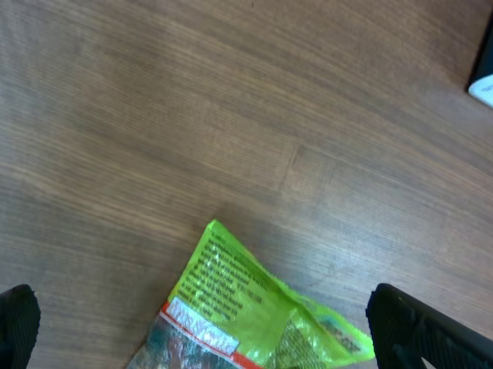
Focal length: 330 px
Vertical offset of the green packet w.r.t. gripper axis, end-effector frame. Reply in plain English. 0.10 m down.
